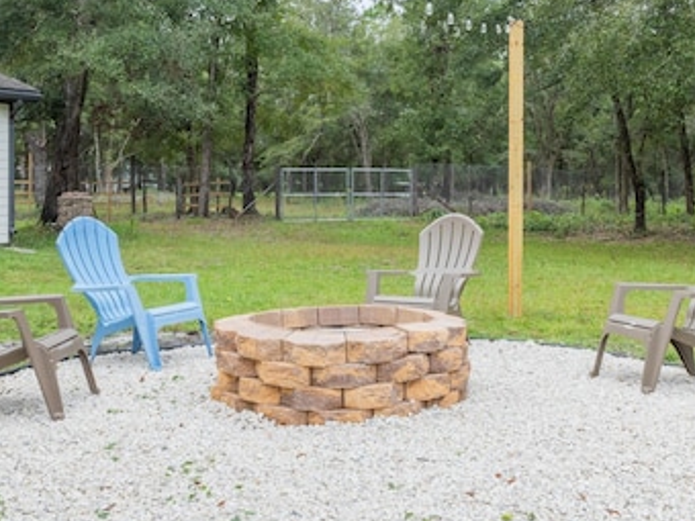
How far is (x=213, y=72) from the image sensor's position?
19252mm

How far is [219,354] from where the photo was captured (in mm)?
4097

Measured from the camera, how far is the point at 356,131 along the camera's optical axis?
101ft

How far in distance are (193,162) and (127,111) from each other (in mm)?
3069

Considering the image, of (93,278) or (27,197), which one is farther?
(27,197)

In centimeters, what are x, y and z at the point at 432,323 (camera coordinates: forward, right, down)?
(407, 42, 31)

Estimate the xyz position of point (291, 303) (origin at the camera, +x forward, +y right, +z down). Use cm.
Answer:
(742, -51, 38)

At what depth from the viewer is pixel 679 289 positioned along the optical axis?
14.6ft

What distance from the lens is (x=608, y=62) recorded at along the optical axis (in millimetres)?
10897

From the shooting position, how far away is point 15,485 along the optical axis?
122 inches

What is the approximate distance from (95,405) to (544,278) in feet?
20.3

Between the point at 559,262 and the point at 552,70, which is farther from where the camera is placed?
the point at 552,70

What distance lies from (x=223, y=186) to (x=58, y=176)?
308 inches

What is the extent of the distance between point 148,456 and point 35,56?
13.9 metres

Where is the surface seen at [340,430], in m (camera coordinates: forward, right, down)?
(3.61, -0.03, 0.74)

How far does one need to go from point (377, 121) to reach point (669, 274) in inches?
837

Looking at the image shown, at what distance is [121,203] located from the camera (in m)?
26.0

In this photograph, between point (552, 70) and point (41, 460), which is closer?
point (41, 460)

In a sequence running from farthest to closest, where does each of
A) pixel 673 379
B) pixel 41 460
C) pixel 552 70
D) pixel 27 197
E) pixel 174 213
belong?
pixel 27 197 > pixel 174 213 > pixel 552 70 > pixel 673 379 > pixel 41 460

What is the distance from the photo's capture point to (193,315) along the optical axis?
5163 millimetres

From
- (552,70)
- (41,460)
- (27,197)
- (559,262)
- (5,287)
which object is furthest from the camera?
(27,197)

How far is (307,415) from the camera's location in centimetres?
372

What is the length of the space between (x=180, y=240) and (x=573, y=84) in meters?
7.16
